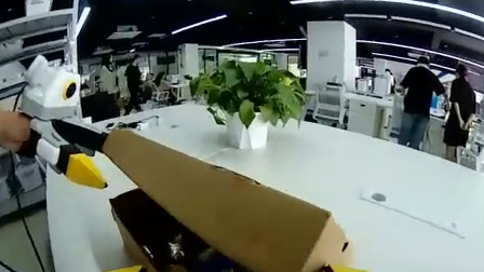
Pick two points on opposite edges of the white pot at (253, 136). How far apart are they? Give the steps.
True size ≈ 13.5 cm
Edge pixels: (227, 131), (267, 131)
Size in the image = 267 − 227 = 40 px
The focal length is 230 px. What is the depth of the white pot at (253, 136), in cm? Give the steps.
Distance = focal length × true size / size in the image = 230 × 13.5 / 40 = 77.6 cm
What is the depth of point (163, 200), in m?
0.14
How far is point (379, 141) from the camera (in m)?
0.86
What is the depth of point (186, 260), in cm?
23.5
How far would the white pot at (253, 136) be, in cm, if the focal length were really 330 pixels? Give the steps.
Distance = focal length × true size / size in the image = 330 × 13.5 / 40 = 111.4 cm
